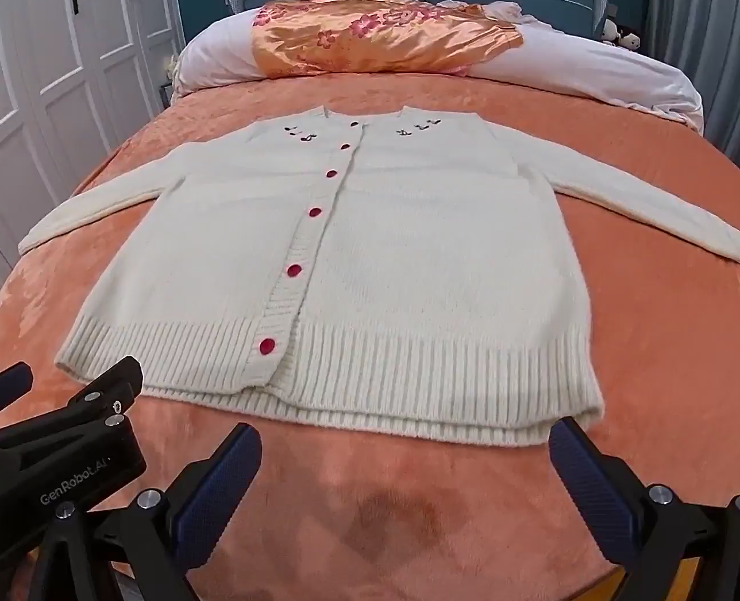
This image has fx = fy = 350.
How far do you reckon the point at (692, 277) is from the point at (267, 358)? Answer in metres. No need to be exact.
0.39 metres

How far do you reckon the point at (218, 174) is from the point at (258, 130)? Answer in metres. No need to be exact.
0.16 metres

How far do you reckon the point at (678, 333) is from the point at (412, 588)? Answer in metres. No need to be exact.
0.26 metres

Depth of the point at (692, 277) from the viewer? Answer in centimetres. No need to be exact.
24 centimetres

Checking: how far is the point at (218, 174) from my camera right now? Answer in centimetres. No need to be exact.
41 centimetres

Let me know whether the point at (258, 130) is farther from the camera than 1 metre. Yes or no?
No

